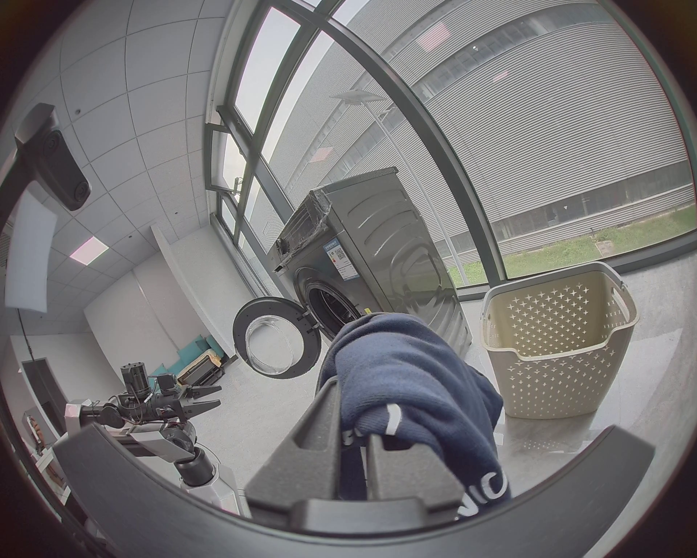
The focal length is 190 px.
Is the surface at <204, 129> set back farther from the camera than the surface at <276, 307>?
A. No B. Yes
B

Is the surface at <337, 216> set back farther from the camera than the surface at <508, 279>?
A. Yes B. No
B

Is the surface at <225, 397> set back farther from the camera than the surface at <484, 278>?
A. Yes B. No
A

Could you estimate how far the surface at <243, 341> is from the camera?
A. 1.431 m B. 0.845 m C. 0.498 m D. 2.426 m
B

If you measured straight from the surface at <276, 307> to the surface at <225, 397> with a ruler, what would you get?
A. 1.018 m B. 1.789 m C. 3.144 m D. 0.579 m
B

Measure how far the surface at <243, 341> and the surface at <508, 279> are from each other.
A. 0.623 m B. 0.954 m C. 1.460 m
C

